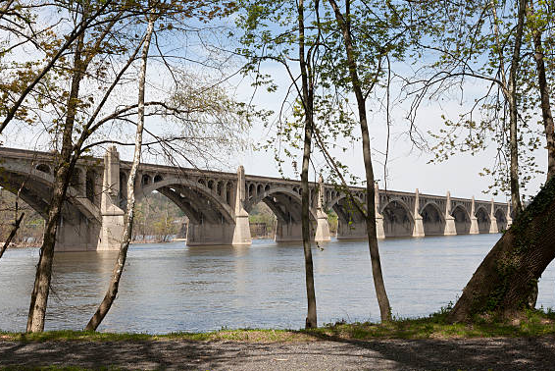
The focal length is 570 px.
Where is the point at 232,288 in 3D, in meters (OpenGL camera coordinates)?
(-2.49, -5.71, -31.90)

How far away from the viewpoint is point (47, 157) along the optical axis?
631 inches

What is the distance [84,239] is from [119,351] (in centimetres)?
6280

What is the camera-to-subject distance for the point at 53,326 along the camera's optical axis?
1931 cm

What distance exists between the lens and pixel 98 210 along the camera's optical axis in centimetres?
5863

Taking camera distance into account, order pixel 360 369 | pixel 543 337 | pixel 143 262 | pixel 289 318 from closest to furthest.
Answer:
pixel 360 369, pixel 543 337, pixel 289 318, pixel 143 262

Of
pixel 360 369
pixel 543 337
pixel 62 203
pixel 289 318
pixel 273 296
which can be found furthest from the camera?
pixel 273 296

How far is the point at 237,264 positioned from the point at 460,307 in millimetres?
39885

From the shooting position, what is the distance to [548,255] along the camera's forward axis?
10.3 meters

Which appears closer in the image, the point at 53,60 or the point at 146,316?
the point at 53,60

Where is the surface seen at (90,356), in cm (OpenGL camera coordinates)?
(-310, -283, -945)

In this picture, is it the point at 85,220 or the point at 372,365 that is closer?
the point at 372,365

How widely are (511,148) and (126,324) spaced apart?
13.9m

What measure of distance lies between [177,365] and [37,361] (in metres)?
2.37

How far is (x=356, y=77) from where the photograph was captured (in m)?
13.0

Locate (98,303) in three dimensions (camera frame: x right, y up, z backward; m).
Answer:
(-8.08, -5.33, -25.74)

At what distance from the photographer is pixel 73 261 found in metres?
52.9

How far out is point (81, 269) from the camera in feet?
146

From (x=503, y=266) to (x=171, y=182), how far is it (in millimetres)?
56058

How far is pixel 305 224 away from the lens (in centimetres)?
1378

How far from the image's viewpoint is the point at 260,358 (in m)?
8.98

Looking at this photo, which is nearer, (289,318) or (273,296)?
(289,318)

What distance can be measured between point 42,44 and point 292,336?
7.26m
